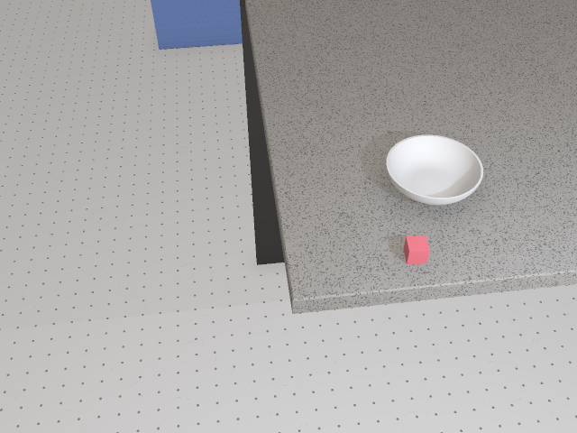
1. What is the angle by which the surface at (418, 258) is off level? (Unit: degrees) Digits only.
90
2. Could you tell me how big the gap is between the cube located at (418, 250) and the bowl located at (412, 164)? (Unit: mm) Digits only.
56
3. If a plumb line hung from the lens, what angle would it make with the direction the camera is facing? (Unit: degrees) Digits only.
43
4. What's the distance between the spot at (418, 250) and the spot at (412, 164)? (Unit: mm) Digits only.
177
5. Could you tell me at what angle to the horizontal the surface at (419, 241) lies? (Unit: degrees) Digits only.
0
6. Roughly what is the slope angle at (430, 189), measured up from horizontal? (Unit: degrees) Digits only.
0
